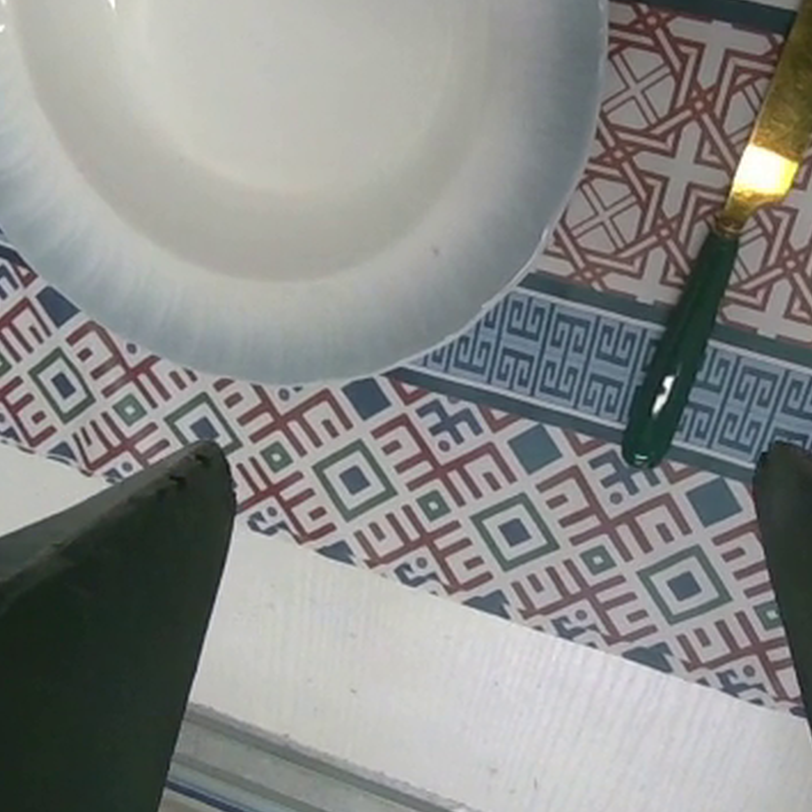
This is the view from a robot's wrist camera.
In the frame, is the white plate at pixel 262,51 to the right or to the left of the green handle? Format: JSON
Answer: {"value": "left"}
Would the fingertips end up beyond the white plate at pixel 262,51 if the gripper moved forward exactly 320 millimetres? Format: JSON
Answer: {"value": true}
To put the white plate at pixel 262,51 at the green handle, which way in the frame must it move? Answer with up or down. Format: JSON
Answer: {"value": "down"}
